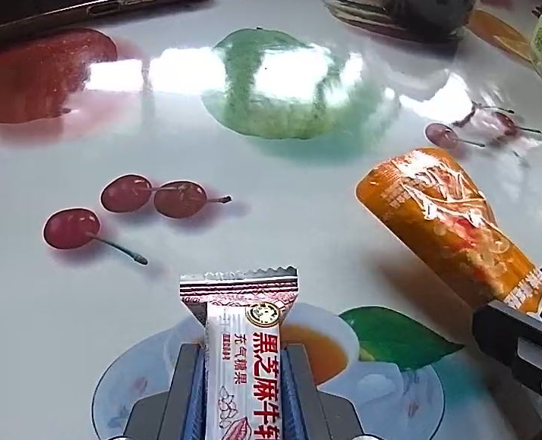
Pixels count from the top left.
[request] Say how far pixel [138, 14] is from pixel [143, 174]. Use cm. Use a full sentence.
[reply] The real-world distance between pixel [138, 14] and pixel [143, 174] is approximately 12.8 cm.
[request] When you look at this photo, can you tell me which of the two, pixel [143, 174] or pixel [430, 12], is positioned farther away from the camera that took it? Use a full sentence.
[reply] When pixel [143, 174] and pixel [430, 12] are compared by camera distance, the farther is pixel [430, 12].
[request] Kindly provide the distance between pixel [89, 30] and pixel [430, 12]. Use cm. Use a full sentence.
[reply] In the real scene, pixel [89, 30] and pixel [430, 12] are separated by 21.5 cm, point to point.
